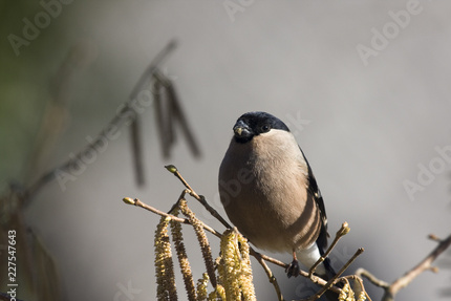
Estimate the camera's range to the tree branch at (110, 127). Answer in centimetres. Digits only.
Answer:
53.1
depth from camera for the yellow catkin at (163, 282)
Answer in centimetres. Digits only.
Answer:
41.4
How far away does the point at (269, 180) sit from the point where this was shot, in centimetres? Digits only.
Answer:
58.6
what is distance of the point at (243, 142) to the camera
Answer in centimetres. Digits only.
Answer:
60.2
